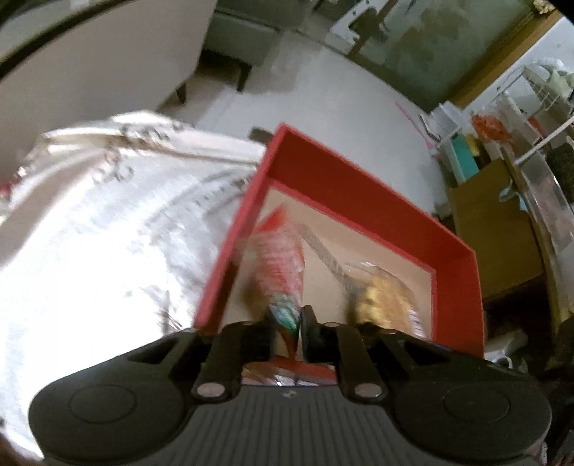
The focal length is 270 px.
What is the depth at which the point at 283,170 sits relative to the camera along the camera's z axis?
0.826 ft

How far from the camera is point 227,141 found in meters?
0.257

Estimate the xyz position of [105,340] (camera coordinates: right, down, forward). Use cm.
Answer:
(-12.7, 6.3, 14.5)

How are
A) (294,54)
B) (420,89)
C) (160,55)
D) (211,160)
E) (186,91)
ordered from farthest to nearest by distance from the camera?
(420,89) > (294,54) > (186,91) > (160,55) > (211,160)

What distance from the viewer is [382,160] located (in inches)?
35.76

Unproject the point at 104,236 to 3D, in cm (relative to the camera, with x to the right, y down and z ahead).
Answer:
(-14.4, -1.0, 17.1)

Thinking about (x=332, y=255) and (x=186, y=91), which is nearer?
(x=332, y=255)

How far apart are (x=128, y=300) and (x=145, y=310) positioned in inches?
0.58

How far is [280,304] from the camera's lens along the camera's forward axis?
131 mm

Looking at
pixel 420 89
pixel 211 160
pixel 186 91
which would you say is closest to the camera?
pixel 211 160

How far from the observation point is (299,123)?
2.575 ft

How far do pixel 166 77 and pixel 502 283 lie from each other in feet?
2.973

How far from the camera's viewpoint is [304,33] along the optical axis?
49.46 inches

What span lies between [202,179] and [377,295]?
19.2cm

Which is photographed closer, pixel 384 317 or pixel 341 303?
pixel 384 317

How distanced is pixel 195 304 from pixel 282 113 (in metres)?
0.753

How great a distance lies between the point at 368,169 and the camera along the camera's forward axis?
0.839 metres

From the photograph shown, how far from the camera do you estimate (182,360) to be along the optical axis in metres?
0.073

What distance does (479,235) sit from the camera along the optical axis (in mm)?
641

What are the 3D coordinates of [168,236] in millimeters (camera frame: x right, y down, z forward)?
(-96, -10, 197)

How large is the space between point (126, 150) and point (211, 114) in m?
0.525

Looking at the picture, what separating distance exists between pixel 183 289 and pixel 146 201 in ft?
0.269

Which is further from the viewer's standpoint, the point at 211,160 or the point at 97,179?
the point at 211,160
